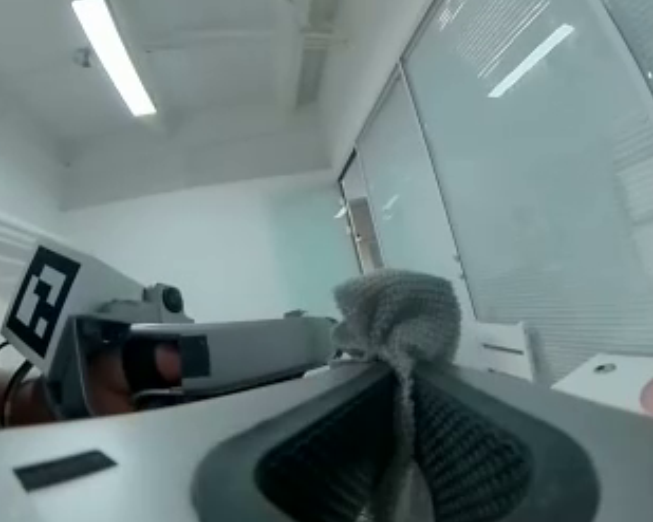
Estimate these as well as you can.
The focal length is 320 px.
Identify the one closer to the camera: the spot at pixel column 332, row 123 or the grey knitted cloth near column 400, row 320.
the grey knitted cloth near column 400, row 320

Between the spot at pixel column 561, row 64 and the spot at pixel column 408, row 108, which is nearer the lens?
the spot at pixel column 561, row 64

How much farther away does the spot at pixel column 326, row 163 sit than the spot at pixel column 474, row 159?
around 2.24m

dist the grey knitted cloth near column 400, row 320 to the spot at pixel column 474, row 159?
around 1.29m

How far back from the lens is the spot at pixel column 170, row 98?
around 2.98m

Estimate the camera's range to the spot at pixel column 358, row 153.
around 2.55m

